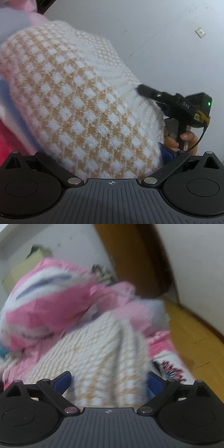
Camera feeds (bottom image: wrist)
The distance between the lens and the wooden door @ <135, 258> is 1.86 m.
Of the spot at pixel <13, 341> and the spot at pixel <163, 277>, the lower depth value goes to the spot at pixel <13, 341>.
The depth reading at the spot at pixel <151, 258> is 1.89 m.
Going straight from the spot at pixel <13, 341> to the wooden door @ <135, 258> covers 2.07 m.
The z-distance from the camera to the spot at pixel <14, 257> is 1.72 m.
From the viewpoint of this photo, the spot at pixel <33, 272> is 0.46 m away.
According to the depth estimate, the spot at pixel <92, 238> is 1.79 m from the camera.
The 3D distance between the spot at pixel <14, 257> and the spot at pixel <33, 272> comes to 2.45 m.
